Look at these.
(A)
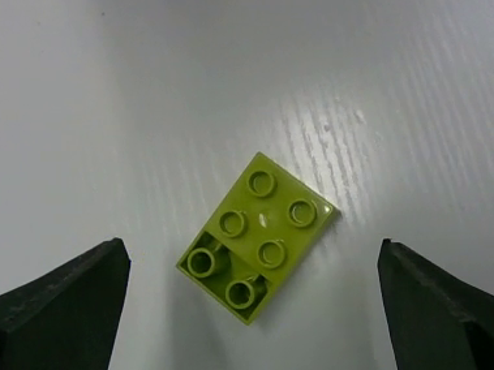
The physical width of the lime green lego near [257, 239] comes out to 3.2 cm.
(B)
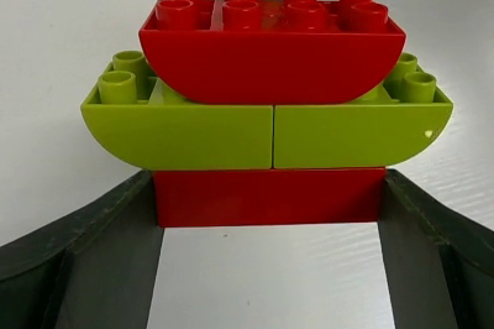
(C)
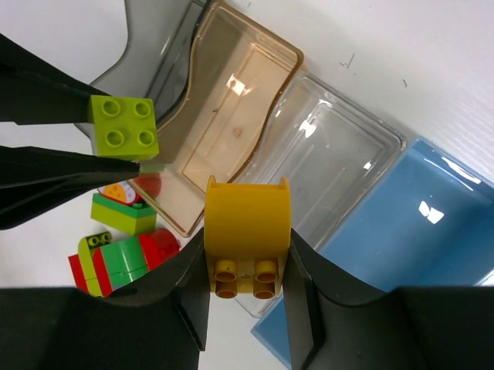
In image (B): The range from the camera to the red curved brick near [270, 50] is 11.1 cm.
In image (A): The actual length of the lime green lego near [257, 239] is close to 4.8 cm.
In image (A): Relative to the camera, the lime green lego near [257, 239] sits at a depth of 16.7 cm.
